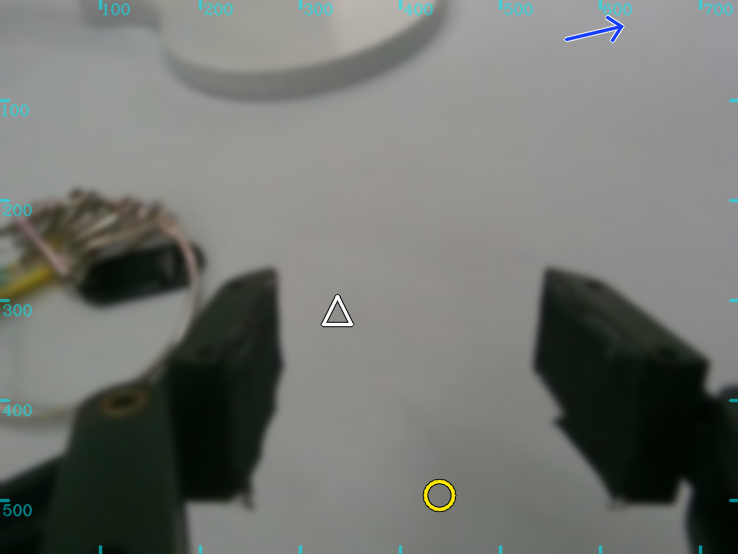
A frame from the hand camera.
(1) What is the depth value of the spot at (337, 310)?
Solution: 174 millimeters.
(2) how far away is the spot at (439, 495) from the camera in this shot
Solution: 135 millimeters.
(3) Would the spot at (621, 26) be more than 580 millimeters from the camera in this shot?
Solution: No.
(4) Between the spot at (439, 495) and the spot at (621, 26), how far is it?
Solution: 247 millimeters.
